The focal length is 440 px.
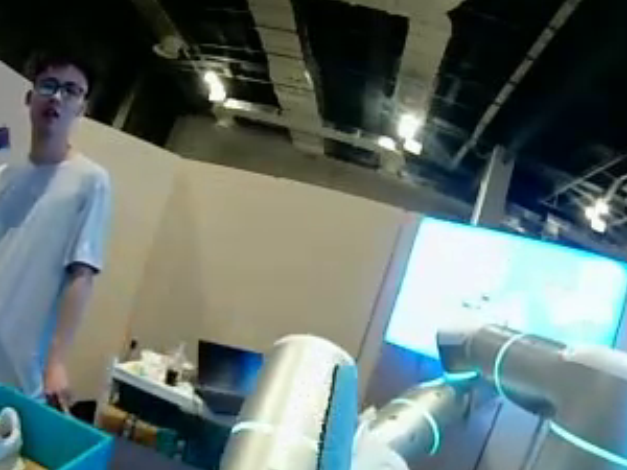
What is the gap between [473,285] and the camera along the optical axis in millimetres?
1874

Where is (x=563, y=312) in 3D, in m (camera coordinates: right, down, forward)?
(1.005, 0.268, 1.560)

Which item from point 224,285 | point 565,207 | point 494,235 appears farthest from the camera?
point 565,207

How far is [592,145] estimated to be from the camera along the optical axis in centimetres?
493.0

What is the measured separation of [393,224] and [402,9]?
276.2 centimetres

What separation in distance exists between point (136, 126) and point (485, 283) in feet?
20.068

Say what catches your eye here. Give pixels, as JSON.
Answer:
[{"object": "insole", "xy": [333, 437]}]

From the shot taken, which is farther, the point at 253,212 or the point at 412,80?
the point at 412,80

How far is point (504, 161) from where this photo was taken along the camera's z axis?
605.8cm

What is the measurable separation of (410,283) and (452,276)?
0.223 metres

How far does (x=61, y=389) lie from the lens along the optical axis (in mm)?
967

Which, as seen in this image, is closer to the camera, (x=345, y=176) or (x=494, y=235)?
(x=494, y=235)

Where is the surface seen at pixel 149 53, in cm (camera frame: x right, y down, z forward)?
(-254.6, -299.2, 626.2)

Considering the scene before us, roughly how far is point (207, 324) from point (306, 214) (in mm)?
858

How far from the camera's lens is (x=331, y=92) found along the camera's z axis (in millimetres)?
6508

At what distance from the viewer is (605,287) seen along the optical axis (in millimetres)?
1469

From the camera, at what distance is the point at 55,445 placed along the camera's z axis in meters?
0.704

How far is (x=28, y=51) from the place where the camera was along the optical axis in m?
4.104
